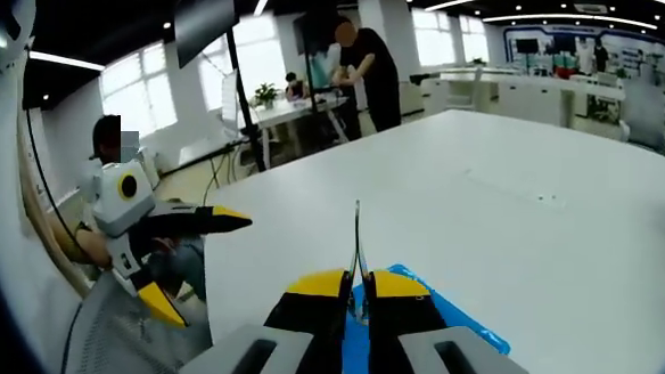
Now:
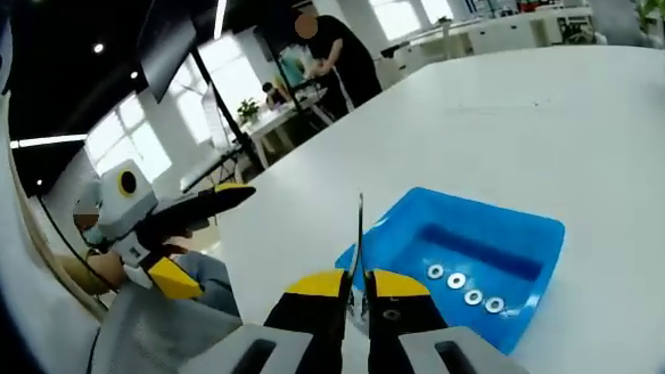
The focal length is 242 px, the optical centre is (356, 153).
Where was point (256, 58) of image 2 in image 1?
[288, 46]
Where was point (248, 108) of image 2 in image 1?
[266, 93]
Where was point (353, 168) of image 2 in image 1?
[349, 204]
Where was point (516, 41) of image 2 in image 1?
[542, 104]
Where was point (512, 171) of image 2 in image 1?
[495, 263]
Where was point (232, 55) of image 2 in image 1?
[266, 35]
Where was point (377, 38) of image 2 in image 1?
[410, 61]
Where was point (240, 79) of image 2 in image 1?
[267, 60]
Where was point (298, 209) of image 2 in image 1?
[287, 228]
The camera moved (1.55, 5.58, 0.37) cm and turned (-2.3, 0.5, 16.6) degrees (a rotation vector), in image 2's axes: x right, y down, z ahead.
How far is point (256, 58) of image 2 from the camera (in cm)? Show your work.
Match in image 1: (288, 46)
Lens distortion: too large to triangulate
Depth ≈ 404.8 cm
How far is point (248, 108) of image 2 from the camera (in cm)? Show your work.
Match in image 1: (266, 93)
Lens distortion: too large to triangulate
Depth ≈ 294.0 cm
